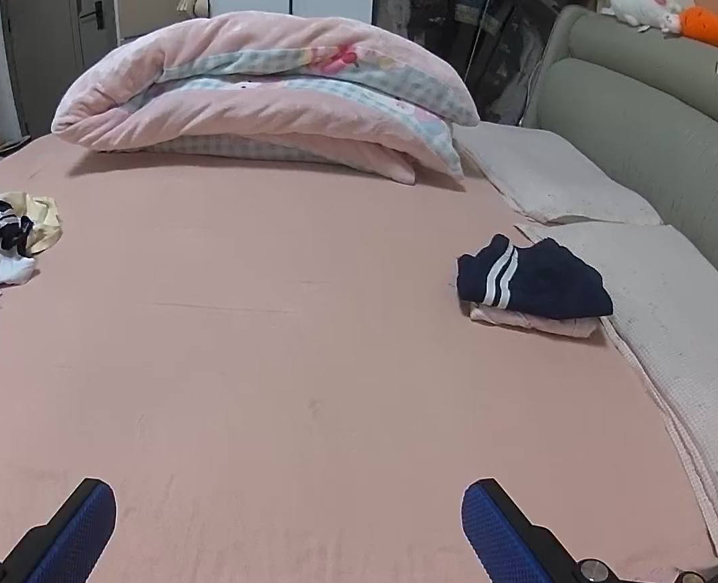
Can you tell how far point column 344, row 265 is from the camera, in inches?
22.5 inches
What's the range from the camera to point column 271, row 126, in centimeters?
74.8 centimeters
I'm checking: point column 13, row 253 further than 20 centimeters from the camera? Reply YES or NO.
YES
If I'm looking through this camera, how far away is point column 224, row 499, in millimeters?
289 millimeters
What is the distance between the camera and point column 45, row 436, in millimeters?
295 millimeters
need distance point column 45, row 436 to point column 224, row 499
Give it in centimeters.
19.8 centimeters
